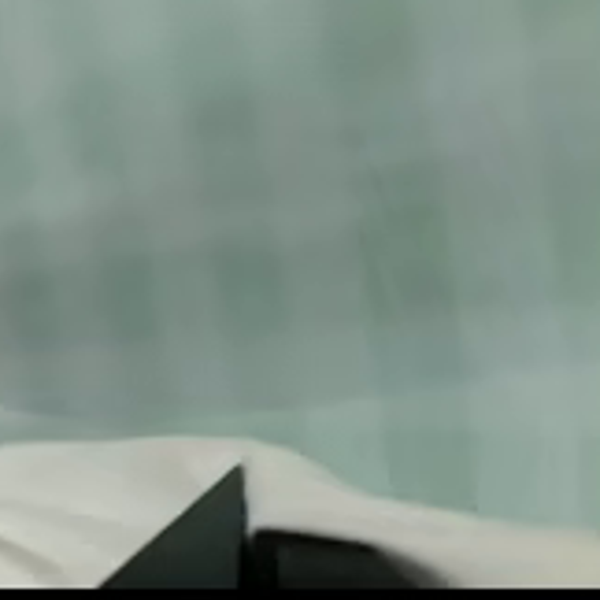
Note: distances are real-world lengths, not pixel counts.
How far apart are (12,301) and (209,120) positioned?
0.601 ft

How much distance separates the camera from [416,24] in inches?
12.95

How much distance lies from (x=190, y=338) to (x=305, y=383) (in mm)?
69

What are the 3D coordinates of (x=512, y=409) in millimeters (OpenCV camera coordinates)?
(85, 44, 345)

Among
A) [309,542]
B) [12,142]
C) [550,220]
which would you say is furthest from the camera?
[12,142]

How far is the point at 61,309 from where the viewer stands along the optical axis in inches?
18.76

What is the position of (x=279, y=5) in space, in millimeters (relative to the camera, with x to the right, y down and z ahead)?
(-9, -123, 359)

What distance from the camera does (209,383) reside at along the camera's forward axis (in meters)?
0.426

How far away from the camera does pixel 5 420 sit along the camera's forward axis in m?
0.507

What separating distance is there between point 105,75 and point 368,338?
0.188m

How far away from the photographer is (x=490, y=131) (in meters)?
0.325

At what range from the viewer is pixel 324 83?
358mm

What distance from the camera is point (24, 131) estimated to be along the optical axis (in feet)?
1.522

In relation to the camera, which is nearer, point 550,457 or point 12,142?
point 550,457

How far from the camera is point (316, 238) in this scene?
37.9cm

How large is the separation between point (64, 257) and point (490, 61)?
25.8 cm

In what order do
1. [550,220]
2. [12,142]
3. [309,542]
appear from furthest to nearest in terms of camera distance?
[12,142], [550,220], [309,542]

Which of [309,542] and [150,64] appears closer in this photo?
[309,542]

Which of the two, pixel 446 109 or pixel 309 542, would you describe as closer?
pixel 309 542

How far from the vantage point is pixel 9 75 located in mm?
459

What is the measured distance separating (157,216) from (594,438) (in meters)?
0.228

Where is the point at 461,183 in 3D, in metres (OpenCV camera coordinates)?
(0.062, -0.045, 0.337)

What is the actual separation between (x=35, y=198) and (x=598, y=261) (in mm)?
302
